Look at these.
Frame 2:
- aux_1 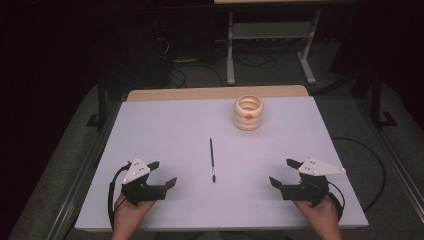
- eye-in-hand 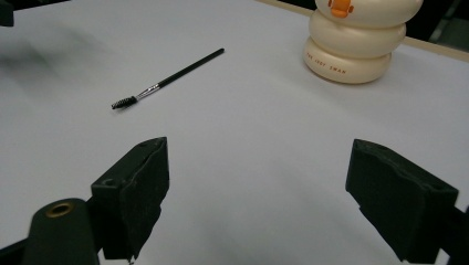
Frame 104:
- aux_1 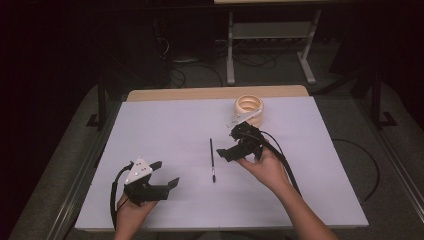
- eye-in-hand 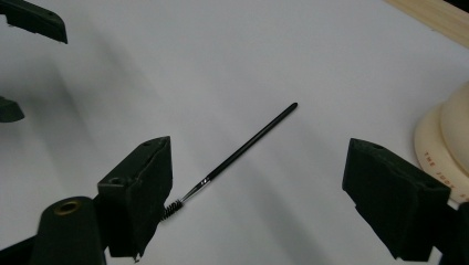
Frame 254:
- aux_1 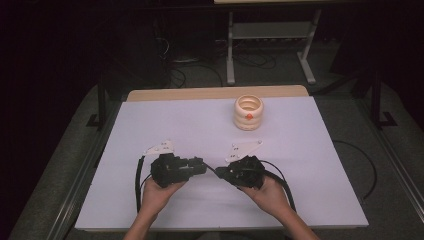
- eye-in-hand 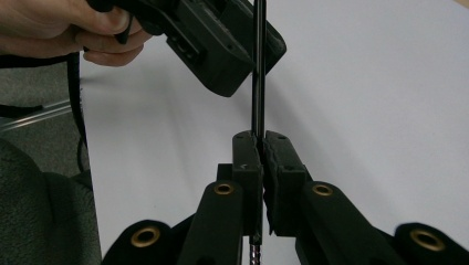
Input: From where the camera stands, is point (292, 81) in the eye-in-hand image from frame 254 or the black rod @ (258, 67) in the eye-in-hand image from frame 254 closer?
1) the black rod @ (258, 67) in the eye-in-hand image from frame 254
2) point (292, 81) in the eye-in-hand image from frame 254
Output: 1
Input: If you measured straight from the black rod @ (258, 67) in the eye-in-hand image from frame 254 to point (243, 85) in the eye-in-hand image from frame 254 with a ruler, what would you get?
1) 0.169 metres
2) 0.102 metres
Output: 1
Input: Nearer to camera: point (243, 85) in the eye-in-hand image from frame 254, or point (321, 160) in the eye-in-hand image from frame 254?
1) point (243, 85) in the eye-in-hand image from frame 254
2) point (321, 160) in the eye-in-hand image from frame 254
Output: 2
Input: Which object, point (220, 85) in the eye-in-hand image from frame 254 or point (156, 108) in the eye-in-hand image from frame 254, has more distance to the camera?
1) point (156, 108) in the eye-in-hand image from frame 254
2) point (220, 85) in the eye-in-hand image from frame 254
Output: 1
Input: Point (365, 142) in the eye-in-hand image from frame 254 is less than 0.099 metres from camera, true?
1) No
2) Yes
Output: 1
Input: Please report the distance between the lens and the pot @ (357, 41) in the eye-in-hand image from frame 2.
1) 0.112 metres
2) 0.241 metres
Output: 2
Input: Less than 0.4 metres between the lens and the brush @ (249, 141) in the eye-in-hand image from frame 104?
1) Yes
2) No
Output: 1
